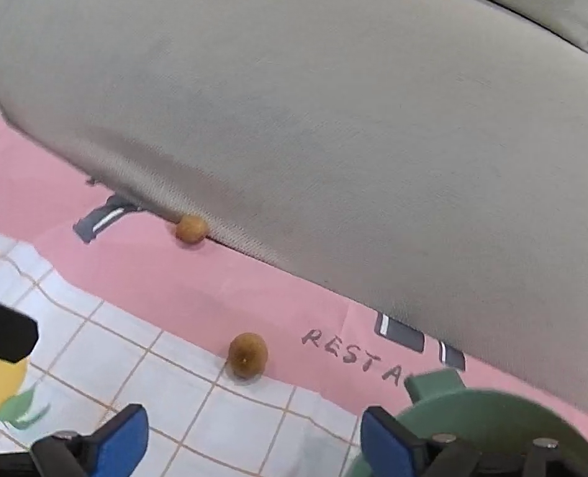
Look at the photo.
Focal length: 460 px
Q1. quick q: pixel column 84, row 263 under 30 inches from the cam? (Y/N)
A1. Y

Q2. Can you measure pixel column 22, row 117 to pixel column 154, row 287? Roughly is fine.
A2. 11 inches

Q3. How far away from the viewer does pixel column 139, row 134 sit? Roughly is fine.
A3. 16 inches

